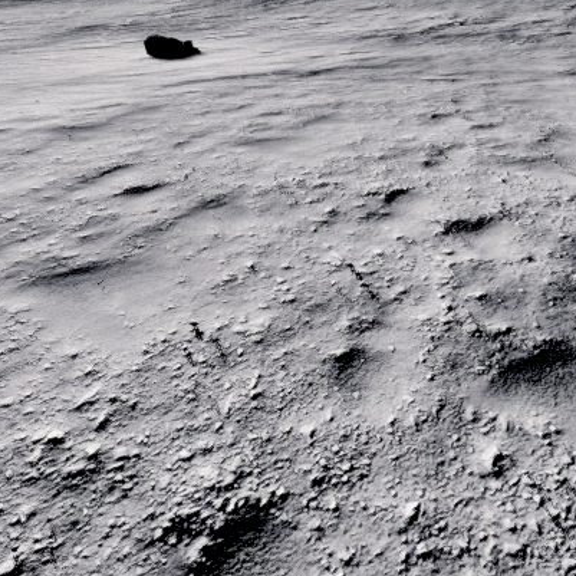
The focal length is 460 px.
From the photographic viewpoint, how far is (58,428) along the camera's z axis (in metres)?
3.03

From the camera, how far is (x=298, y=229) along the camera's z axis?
4.88 meters

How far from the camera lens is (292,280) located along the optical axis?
4115 mm

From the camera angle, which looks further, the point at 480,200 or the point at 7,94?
the point at 7,94

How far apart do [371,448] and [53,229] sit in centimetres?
443

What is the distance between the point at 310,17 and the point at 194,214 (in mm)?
25908

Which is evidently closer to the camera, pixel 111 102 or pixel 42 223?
pixel 42 223

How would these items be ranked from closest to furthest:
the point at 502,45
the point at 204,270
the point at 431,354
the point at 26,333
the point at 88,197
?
1. the point at 431,354
2. the point at 26,333
3. the point at 204,270
4. the point at 88,197
5. the point at 502,45

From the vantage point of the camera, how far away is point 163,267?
14.7 feet

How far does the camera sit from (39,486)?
8.94 feet

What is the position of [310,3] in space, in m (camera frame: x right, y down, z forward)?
(1.63, -19.68, 30.45)

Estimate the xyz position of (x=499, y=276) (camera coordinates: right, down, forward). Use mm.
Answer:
(1852, -108, 3908)

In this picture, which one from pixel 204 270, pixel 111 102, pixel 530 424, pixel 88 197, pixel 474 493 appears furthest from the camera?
pixel 111 102

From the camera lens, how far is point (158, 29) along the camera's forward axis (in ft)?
88.5

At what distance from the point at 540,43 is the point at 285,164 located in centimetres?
1618

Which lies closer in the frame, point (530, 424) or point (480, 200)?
point (530, 424)

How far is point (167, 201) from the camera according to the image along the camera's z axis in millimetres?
5725

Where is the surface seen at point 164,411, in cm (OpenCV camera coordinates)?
(-78, 78, 306)

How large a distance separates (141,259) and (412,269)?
8.63ft

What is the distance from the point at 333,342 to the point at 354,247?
1.36 metres

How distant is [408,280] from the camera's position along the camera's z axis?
3.97 m

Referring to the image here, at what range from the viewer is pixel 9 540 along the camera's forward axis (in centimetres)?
249

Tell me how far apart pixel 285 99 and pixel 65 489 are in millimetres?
9401
